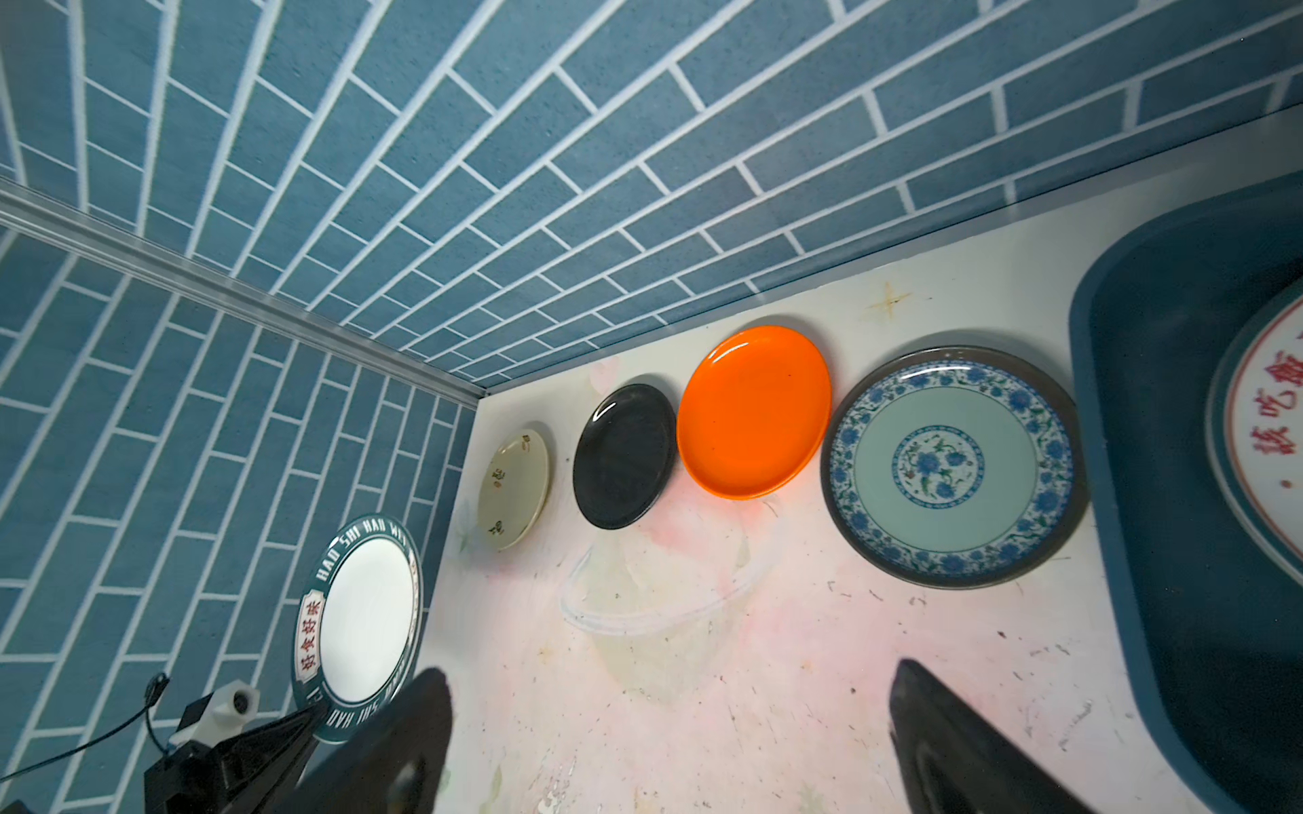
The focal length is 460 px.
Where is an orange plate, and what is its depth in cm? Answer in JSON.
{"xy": [757, 397], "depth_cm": 41.5}
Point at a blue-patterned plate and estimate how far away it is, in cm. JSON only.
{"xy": [952, 473], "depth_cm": 30.3}
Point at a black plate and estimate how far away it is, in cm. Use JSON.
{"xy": [626, 448], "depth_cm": 49.9}
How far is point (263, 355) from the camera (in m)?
0.618
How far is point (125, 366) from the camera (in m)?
0.522
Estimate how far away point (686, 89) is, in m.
0.300
